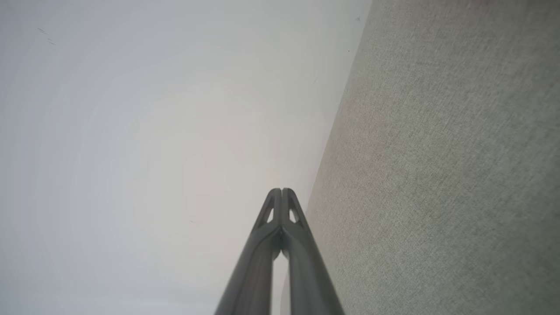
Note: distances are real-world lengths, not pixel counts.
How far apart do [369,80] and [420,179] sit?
0.150m

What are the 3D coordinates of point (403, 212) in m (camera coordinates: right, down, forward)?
(0.103, 0.046, 0.177)

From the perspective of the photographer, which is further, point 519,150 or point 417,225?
point 417,225

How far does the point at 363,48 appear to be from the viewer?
29.8cm

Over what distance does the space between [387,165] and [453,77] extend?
8.7 cm

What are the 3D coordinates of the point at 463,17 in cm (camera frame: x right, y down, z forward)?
(12.8, -9.8, 14.2)

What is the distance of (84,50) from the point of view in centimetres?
40.5

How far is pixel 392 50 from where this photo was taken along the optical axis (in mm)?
222

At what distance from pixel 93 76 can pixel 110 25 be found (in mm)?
110

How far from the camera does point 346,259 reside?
0.254m

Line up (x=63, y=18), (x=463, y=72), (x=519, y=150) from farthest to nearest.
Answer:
(x=63, y=18) > (x=463, y=72) > (x=519, y=150)

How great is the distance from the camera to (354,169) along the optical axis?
26.6 centimetres

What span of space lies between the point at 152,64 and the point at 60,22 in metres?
0.177

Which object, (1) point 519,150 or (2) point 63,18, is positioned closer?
(1) point 519,150

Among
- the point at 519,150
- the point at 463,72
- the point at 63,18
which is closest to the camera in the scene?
the point at 519,150

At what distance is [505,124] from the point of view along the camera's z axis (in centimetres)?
11.1

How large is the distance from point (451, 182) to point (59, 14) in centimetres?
64.3

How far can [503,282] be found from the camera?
10.5 cm

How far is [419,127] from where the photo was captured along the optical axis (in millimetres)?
171

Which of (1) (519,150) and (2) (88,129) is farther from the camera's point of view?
(2) (88,129)

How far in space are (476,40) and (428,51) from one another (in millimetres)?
41

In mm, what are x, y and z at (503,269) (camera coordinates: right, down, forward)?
(117, 58, 106)

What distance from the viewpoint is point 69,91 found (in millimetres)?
431
